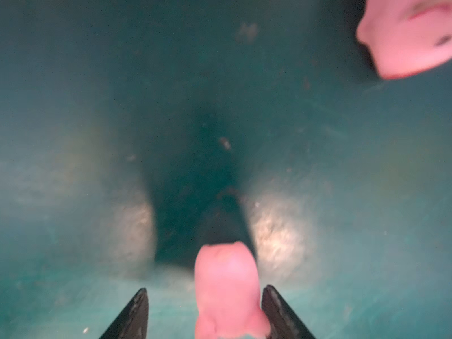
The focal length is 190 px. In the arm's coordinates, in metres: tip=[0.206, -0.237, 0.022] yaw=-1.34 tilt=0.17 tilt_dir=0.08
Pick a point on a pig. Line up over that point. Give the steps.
Pig: at (226, 293)
Going straight down, the gripper lands at: (204, 291)
Error right in the picture ≈ 0.009 m
Error up in the picture ≈ 0.007 m
Picture right, in the arm's axes = (cos(yaw), sin(yaw)) = (cos(-1.34), sin(-1.34)) = (0.229, -0.973)
Picture up, in the arm's axes = (-sin(yaw), cos(yaw)) = (0.973, 0.229)
Move = error right × picture right + error up × picture up = 0.009 × (0.229, -0.973) + 0.007 × (0.973, 0.229) = (0.009, -0.007) m
Goal = tip + move = (0.206, -0.237) + (0.009, -0.007) = (0.215, -0.244) m
Distance to move = √(0.009² + (-0.007)²) = 0.011 m
Already lined up (within 0.02 m)? 0.011 < 0.02, so yes
